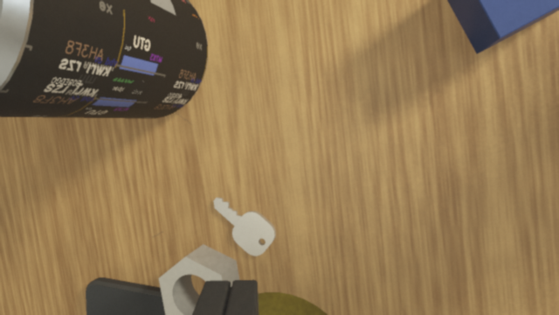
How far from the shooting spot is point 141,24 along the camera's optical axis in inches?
5.40

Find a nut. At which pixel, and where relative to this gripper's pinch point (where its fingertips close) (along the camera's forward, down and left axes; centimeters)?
(182, 287), offset (11.7, 4.0, 4.5)

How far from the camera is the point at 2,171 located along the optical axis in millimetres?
246

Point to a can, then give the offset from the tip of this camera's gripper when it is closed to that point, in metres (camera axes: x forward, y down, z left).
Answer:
[100,58], offset (0.036, -0.070, 0.051)

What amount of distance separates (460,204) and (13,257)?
0.293m

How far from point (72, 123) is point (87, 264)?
0.093 meters

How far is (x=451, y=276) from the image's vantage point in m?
0.173

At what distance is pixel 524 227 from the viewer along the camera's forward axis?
162 millimetres

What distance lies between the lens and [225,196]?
0.661 feet

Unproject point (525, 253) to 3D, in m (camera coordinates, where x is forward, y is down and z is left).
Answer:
(0.163, 0.044, -0.114)

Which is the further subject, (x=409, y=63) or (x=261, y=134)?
(x=261, y=134)

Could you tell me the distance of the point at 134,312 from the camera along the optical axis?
21.7cm

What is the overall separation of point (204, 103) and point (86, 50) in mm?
86

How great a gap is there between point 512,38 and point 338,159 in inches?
3.70

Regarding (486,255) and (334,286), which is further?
(334,286)

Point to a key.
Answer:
[248,227]

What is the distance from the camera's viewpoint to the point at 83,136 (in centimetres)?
22.5

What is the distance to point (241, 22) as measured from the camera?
7.43 inches

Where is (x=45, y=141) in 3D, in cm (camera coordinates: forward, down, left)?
(23.3, -1.1, 15.5)

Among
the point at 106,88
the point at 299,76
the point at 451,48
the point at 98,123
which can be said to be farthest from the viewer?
the point at 98,123
